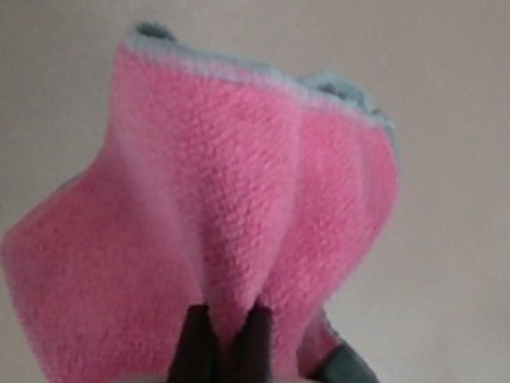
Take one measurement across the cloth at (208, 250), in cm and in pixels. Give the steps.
Real span ≈ 7.3 cm
Opposite edges: (57, 191), (327, 297)
Span in pixels = √((327 - 57)² + (297 - 191)²) = 290 px
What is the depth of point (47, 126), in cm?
45.3
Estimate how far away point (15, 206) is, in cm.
47.4
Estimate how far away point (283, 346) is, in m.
0.156
